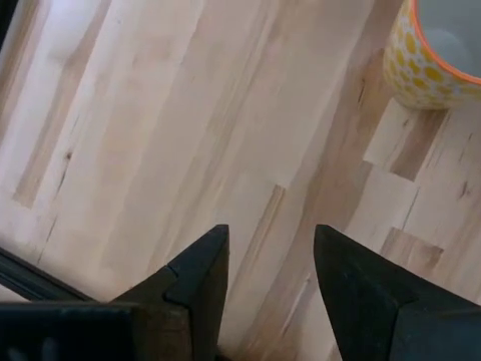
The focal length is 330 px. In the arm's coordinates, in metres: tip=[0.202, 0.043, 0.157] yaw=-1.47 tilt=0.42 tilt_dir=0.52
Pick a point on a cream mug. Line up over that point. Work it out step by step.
Cream mug: at (472, 48)
Going straight down, the gripper lands at: (295, 211)
Gap right in the picture ≈ 0.140 m
Gap up in the picture ≈ 0.129 m
Picture right, in the arm's axes = (cos(yaw), sin(yaw)) = (cos(-1.47), sin(-1.47)) = (0.101, -0.995)
Picture up, in the arm's axes = (-sin(yaw), cos(yaw)) = (0.995, 0.101)
Move = gap right × picture right + gap up × picture up = 0.140 × (0.101, -0.995) + 0.129 × (0.995, 0.101) = (0.142, -0.126) m
Goal = tip + move = (0.202, 0.043) + (0.142, -0.126) = (0.344, -0.083) m
Distance to move = √(0.142² + (-0.126)²) = 0.190 m
Lined up before the move (within 0.02 m)? 0.190 ≥ 0.02, so no
